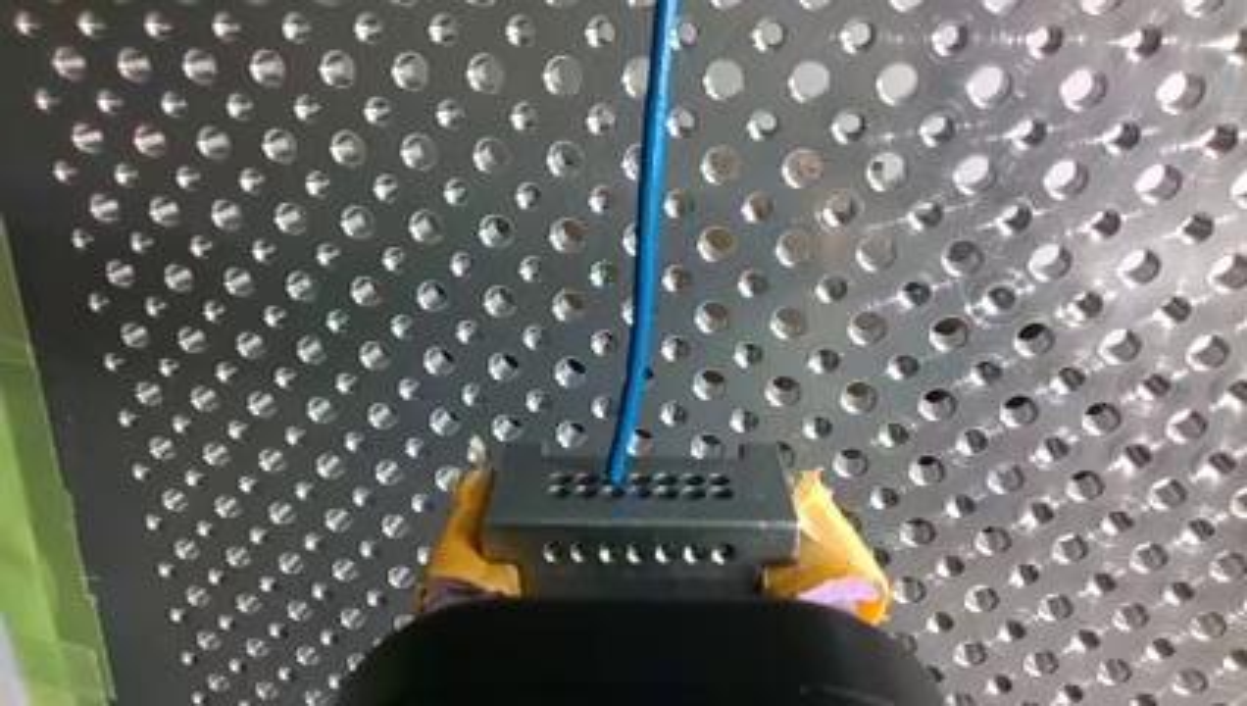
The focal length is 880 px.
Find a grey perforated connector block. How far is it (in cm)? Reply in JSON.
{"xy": [677, 533], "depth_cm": 11.2}
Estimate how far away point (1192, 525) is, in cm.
23.6
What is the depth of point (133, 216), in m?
0.259
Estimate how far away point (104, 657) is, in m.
0.341
